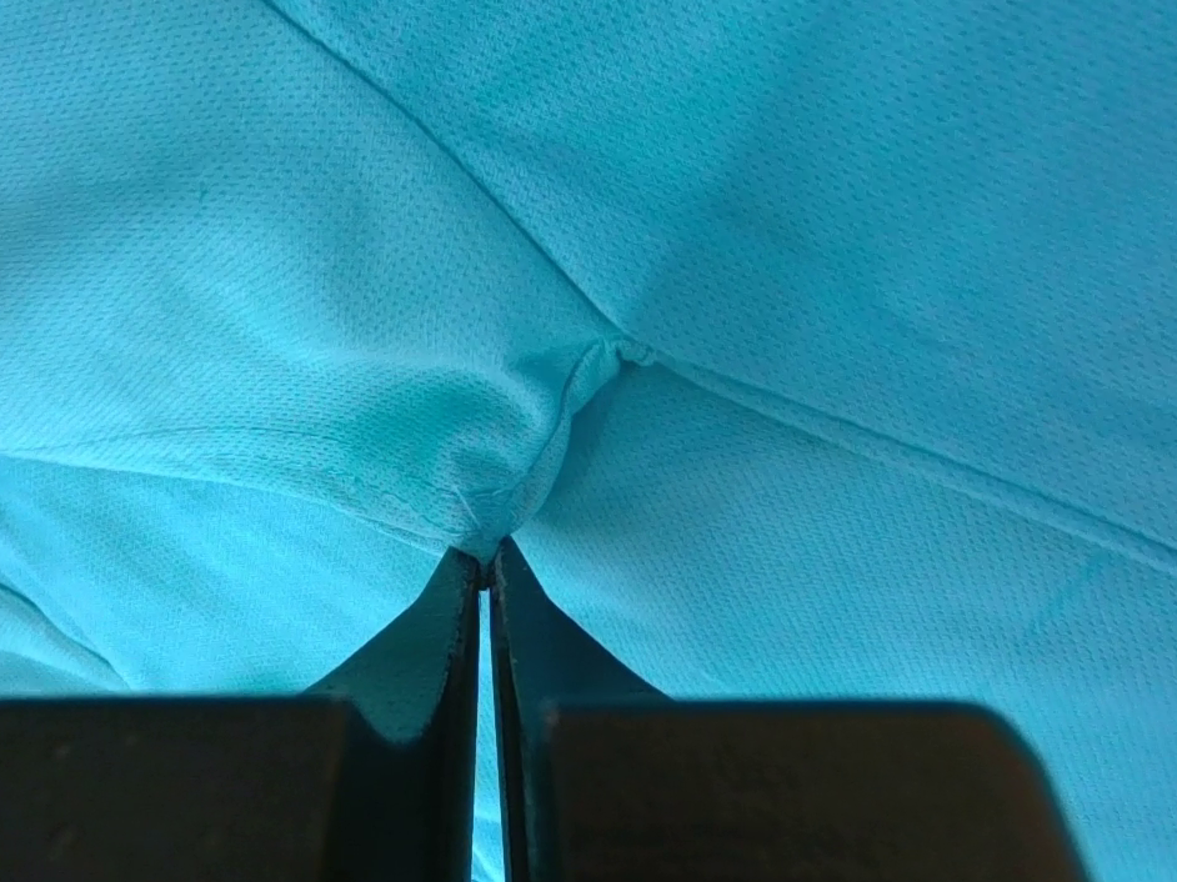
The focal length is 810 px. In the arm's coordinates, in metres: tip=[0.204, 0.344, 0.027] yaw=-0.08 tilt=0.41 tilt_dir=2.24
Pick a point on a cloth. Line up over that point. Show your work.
Cloth: at (761, 297)
Spot straight below the gripper: (504, 510)
Offset right in the picture ~ 0.040 m
Offset up in the picture ~ 0.048 m
Picture right, in the arm's axes = (cos(yaw), sin(yaw)) = (cos(-0.08), sin(-0.08)) = (0.997, -0.080)
Picture up, in the arm's axes = (-sin(yaw), cos(yaw)) = (0.080, 0.997)
Move = offset right * picture right + offset up * picture up = 0.040 * (0.997, -0.080) + 0.048 * (0.080, 0.997) = (0.044, 0.045) m
Goal = tip + move = (0.204, 0.344) + (0.044, 0.045) = (0.248, 0.389) m
Length of the move = sqrt(0.044**2 + 0.045**2) = 0.063 m
Lined up to begin with (within 0.02 m)? 0.063 >= 0.02, so no
